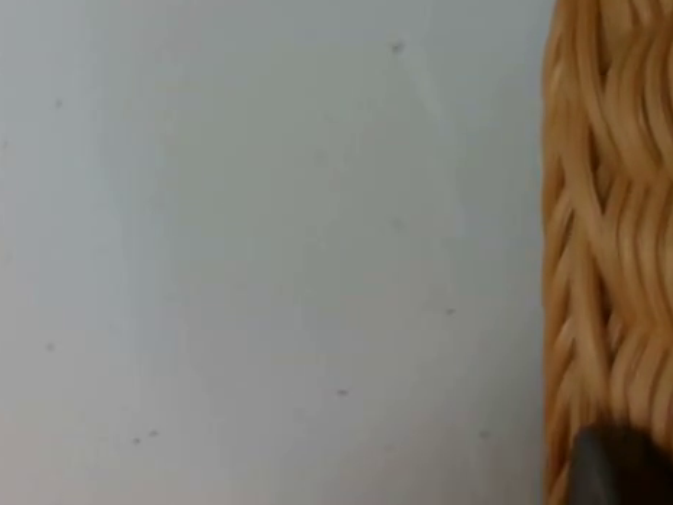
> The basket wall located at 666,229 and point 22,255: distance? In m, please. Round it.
0.10 m
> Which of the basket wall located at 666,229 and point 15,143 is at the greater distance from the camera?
point 15,143
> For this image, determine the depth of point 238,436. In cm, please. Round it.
16 cm
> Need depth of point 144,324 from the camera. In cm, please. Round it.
16 cm
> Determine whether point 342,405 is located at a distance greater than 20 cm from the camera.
nope
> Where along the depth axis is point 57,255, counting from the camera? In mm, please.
154 mm
